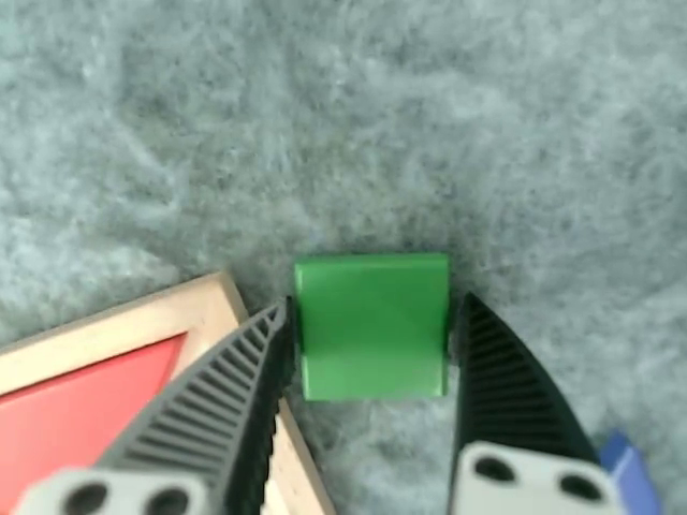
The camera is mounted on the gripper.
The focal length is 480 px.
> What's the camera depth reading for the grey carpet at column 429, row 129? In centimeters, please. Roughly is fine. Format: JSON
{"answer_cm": 11}
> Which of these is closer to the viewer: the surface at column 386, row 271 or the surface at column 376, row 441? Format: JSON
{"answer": "surface at column 386, row 271"}
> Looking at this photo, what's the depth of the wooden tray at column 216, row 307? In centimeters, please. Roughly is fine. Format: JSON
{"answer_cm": 11}
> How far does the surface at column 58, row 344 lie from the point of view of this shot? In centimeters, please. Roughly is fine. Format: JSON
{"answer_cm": 12}
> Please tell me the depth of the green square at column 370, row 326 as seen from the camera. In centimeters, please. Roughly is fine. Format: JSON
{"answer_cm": 12}
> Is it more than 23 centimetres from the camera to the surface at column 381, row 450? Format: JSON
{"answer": false}
